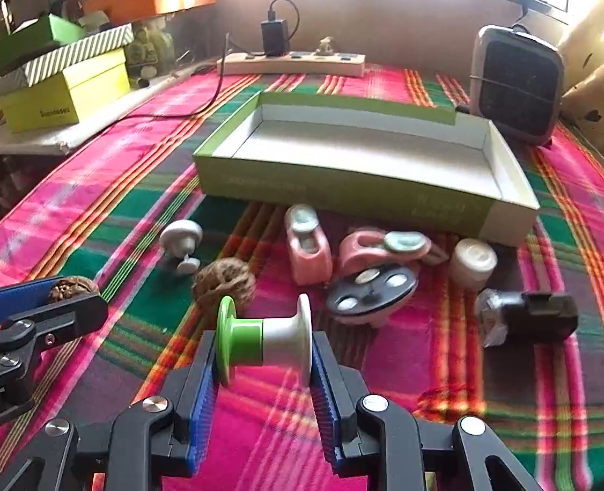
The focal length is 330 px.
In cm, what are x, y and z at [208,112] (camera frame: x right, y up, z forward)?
(-11.1, 16.4, 37.0)

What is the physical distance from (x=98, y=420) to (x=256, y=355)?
0.093 meters

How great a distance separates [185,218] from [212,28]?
65.7cm

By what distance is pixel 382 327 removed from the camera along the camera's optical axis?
0.159 meters

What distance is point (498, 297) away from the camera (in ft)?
0.477

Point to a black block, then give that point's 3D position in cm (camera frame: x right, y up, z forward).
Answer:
(537, 317), at (12.2, -3.5, 13.5)

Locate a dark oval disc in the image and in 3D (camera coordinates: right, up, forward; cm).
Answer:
(373,293), at (3.3, -2.2, 14.9)

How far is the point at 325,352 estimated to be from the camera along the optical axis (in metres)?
0.101

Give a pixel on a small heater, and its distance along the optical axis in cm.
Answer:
(517, 82), 28.5 cm

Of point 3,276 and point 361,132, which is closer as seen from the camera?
point 3,276

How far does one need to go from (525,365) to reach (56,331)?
0.728ft

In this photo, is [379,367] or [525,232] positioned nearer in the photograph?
[379,367]

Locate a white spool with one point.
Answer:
(182, 241)

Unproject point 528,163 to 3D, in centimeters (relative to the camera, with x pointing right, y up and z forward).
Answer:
(25.2, 9.1, 29.2)

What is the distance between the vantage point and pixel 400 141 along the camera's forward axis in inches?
11.67

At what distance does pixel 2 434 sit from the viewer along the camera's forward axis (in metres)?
0.098

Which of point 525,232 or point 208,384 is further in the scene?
point 525,232

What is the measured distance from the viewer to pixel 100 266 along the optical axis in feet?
0.622

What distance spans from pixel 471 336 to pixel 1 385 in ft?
0.651

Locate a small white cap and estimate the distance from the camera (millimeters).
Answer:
[472, 263], 165 millimeters

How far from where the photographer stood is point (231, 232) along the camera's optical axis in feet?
0.693

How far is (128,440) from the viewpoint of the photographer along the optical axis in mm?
55

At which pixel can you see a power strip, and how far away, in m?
(289,61), 0.485 m
